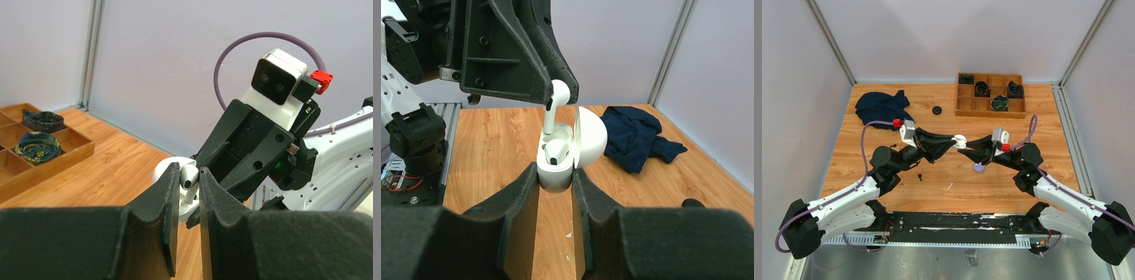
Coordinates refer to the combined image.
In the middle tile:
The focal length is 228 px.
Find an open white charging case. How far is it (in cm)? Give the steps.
Location: (556, 172)
Edge pixels: (538, 175), (598, 116)
Apparent span = √((598 − 538)² + (175 − 116)²) = 84 px
Real span ≈ 4.7 cm
Depth = focal length × real span ÷ apparent span = 228 × 4.7 ÷ 84 = 12.8 cm
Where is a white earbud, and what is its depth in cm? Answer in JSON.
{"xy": [554, 104], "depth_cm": 13.0}
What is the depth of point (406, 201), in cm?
42.3
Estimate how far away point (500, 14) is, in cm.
14.1
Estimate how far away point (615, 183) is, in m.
0.535
